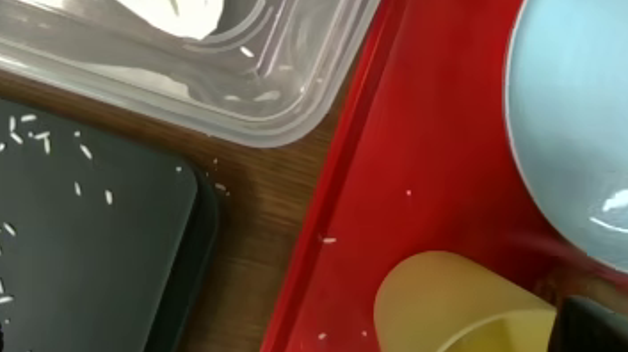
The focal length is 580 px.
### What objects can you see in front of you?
I can see a clear plastic container, a dark flat object, a red tray, a pale blue dish, a yellow cup and scattered white grains.

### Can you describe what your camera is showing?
It's a close view from above of a wooden surface holding a red tray with a yellow cup and a pale blue dish, beside a clear plastic container and a dark flat object, with white rice-like grains scattered about.

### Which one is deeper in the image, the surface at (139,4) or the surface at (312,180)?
the surface at (312,180)

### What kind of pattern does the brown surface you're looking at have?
It has a streaky wood-grain pattern.

